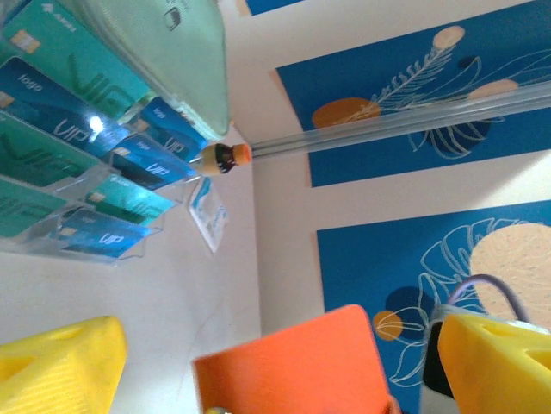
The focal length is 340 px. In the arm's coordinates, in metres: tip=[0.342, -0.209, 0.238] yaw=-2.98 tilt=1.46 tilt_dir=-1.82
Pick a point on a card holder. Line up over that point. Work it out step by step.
Card holder: at (95, 201)
Where the gripper would land: left of the picture
Gap right in the picture: about 0.062 m
Gap up in the picture: about 0.142 m
Picture right, in the arm's axes = (cos(yaw), sin(yaw)) = (cos(-2.98), sin(-2.98)) = (-0.987, -0.161)
Picture up, in the arm's axes = (-sin(yaw), cos(yaw)) = (0.161, -0.987)
Move = gap right * picture right + gap up * picture up = 0.062 * (-0.987, -0.161) + 0.142 * (0.161, -0.987) = (-0.038, -0.150) m
New position = tip + move = (0.342, -0.209) + (-0.038, -0.150) = (0.304, -0.359) m
Distance to move = sqrt((-0.038)^2 + (-0.150)^2) = 0.155 m
Lined up before the move (within 0.02 m)? 0.155 >= 0.02, so no
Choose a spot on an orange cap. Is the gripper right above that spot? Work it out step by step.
Orange cap: at (242, 153)
Where the gripper would land: left of the picture
Gap right in the picture: about 0.198 m
Gap up in the picture: about 0.328 m
Picture right, in the arm's axes = (cos(yaw), sin(yaw)) = (cos(-2.98), sin(-2.98)) = (-0.987, -0.161)
Picture up, in the arm's axes = (-sin(yaw), cos(yaw)) = (0.161, -0.987)
Move = gap right * picture right + gap up * picture up = 0.198 * (-0.987, -0.161) + 0.328 * (0.161, -0.987) = (-0.143, -0.356) m
New position = tip + move = (0.342, -0.209) + (-0.143, -0.356) = (0.199, -0.565) m
Distance to move = sqrt((-0.143)^2 + (-0.356)^2) = 0.384 m
Lined up (within 0.02 m)? 0.384 >= 0.02, so no
